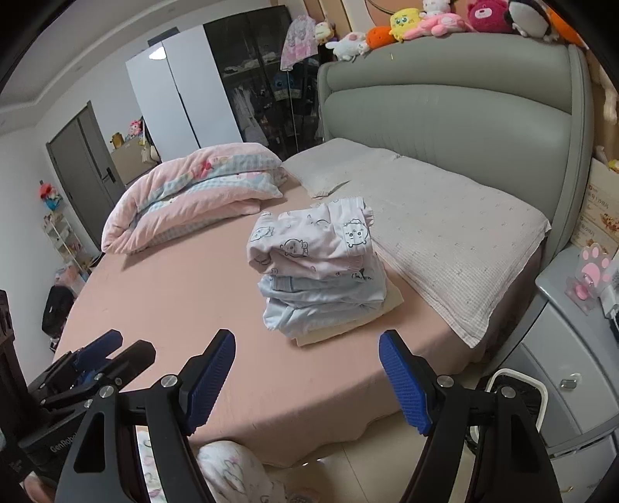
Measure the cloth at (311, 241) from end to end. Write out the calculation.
Real size ~ 16.0 cm
Endpoints: (247, 253), (369, 232)
Apparent size = sqrt((369 - 247)**2 + (253 - 232)**2) = 124 px
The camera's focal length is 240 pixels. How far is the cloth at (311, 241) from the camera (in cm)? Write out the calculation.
Depth = focal length * real size / apparent size = 240 * 16.0 / 124 = 31.0 cm
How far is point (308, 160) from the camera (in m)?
1.090
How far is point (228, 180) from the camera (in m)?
0.816
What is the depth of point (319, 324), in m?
0.383
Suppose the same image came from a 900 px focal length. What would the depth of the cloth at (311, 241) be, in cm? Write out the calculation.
Depth = focal length * real size / apparent size = 900 * 16.0 / 124 = 116.1 cm
